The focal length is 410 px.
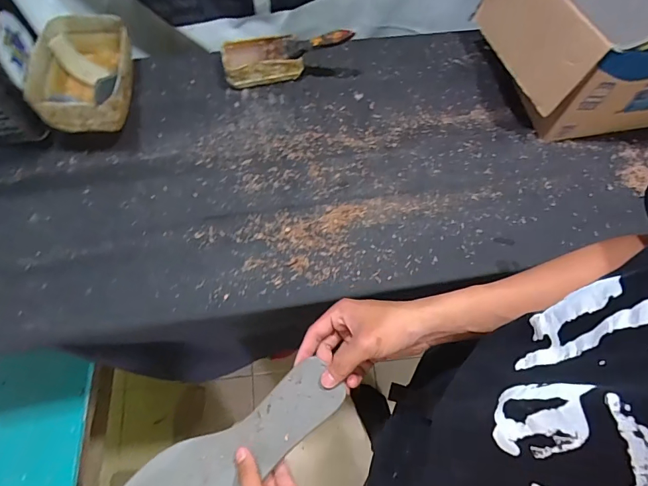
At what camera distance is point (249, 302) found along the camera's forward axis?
530 millimetres

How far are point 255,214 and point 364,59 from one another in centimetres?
34.4

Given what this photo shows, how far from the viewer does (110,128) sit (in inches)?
23.76

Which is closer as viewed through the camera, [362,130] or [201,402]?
[362,130]

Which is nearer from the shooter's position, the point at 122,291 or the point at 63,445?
the point at 122,291

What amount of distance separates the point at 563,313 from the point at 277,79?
53.8cm

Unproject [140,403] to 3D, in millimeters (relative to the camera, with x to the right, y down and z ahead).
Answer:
(-579, 506, 1281)

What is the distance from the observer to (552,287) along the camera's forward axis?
1.292 feet

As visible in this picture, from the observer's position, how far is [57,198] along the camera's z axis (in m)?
0.578

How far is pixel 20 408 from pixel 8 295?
0.321 m

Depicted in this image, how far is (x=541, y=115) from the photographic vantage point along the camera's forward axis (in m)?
0.607

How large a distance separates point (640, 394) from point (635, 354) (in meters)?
0.035

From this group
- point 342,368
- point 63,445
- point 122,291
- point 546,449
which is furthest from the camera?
point 63,445

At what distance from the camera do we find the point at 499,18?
0.619 m

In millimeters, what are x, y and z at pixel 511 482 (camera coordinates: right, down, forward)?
(128, 164, 278)

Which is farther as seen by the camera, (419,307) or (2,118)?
(2,118)

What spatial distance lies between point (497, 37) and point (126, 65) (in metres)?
0.561

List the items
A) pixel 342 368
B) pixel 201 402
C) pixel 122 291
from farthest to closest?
pixel 201 402, pixel 122 291, pixel 342 368

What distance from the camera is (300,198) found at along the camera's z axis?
59.5 cm

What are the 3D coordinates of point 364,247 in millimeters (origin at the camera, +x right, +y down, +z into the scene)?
(56, 6, 566)

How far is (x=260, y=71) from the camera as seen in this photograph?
2.087ft

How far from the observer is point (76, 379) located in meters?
0.729

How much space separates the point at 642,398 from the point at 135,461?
136.0 centimetres
